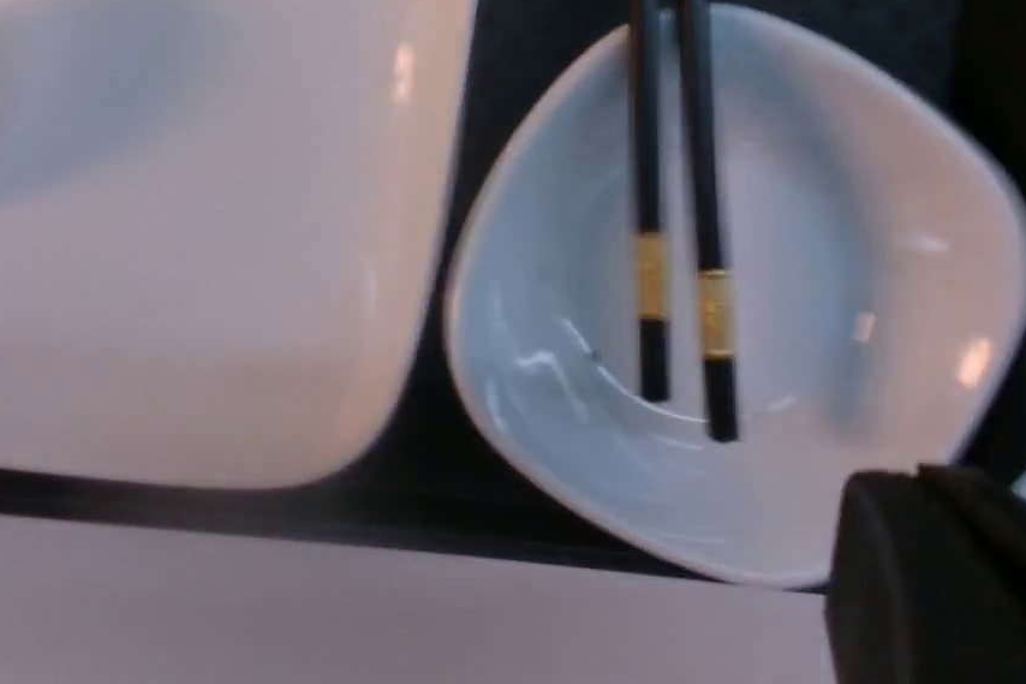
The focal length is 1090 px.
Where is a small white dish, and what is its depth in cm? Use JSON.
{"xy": [881, 231], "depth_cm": 27.8}
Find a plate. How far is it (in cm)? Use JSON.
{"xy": [127, 309], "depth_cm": 27.7}
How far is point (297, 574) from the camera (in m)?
0.295
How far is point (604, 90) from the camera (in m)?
0.269
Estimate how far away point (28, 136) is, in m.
0.269
